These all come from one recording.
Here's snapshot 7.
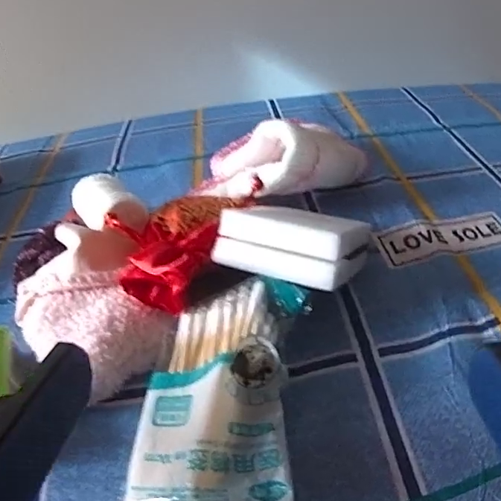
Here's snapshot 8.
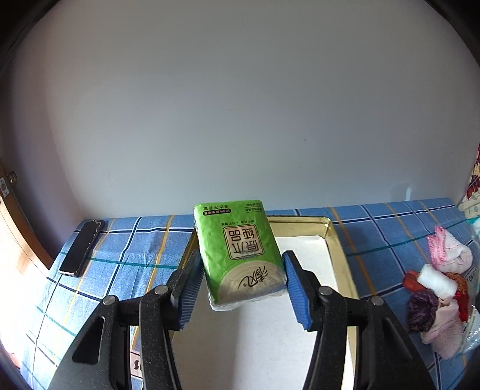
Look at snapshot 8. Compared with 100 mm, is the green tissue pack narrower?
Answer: Yep.
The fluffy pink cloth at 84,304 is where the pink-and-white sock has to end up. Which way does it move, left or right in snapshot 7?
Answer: Left.
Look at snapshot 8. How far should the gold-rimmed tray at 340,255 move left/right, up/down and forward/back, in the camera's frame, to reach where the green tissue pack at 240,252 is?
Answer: Left: 121 mm, up: 35 mm, back: 100 mm.
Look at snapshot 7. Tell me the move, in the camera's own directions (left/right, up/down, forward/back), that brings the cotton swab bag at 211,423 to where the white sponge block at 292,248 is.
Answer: Right: 30 mm, up: 61 mm, forward: 43 mm.
